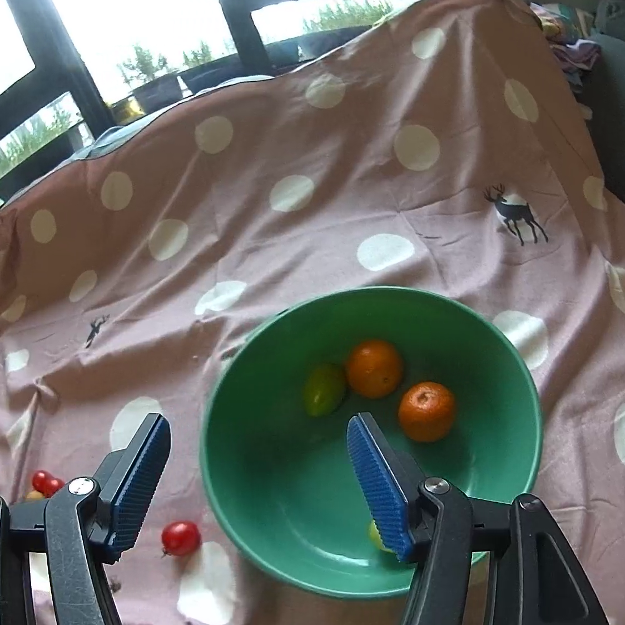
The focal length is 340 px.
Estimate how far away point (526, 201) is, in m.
0.330
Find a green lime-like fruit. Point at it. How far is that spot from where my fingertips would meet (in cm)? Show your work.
Where the fingertips would meet: at (264, 424), depth ≈ 12.9 cm
Green lime-like fruit: at (324, 388), depth ≈ 25.9 cm
Ahead = object depth − fingertip depth = 25.9 − 12.9 = 13.0 cm
Right of the fingertips ≈ 4.7 cm
Down from the fingertips ≈ 0.9 cm
Distance = √(ahead² + right² + down²) = √(13.0² + 4.7² + 0.9²) = 13.9 cm
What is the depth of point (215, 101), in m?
0.493
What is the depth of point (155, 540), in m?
0.238
